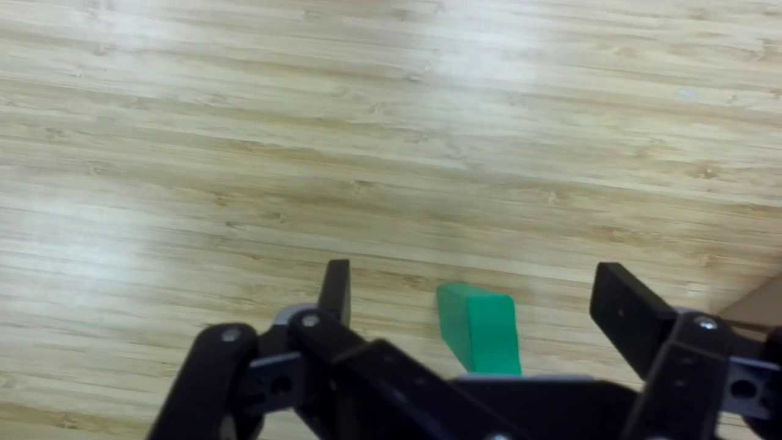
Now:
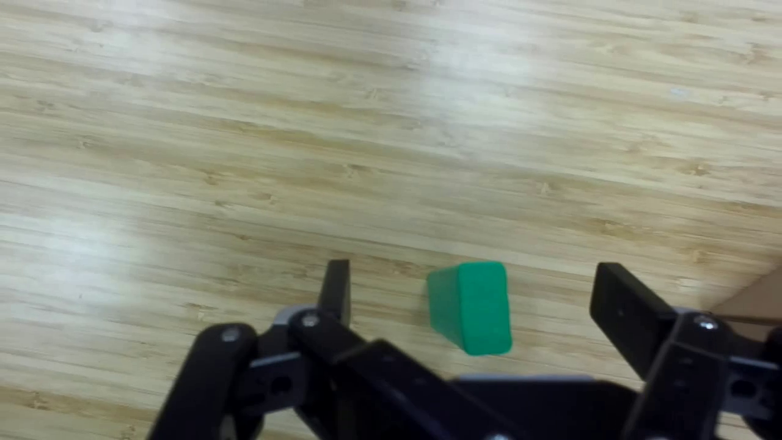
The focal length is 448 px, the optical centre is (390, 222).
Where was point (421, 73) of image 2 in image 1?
[425, 84]
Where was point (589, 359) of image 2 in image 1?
[597, 365]
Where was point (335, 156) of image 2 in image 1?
[342, 172]
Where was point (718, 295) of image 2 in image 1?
[726, 299]
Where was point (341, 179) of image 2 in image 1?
[348, 196]
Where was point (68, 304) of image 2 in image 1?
[90, 327]
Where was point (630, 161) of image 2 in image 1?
[638, 167]
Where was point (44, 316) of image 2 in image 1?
[69, 339]
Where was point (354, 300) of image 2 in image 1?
[364, 314]
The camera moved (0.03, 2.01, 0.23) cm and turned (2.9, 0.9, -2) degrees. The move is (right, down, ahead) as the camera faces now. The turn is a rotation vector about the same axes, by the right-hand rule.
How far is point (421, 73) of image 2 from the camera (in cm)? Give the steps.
In image 1: (425, 84)
Lens distortion: small
With the camera's turn undone = (425, 84) rotated by (-2.9, -0.9, 2) degrees = (422, 110)
Shift in y = 110 - 73 = 37 px
Pixels from centre = 110 - 222 = -112 px
Depth = (focal length · move down - pixels from centre · move ahead) / shift = (448 · 2.01 - (-112) · 0.23) / 37 = (900.48 - (-25.76)) / 37 = 926.24 / 37 = 25.0 cm
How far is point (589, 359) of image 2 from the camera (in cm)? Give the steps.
In image 1: (597, 365)
Lens distortion: small
With the camera's turn undone = (597, 365) rotated by (-2.9, -0.9, 2) degrees = (587, 396)
Shift in y = 396 - 359 = 37 px
Pixels from centre = 396 - 222 = 174 px
Depth = (focal length · move down - pixels from centre · move ahead) / shift = (448 · 2.01 - 174 · 0.23) / 37 = (900.48 - 40.02) / 37 = 860.46 / 37 = 23.3 cm
